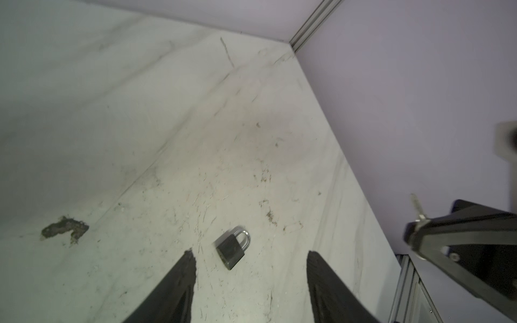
How big is the gap between the gripper tips and the black padlock (inches)? Write numbers in words.
=> seven inches
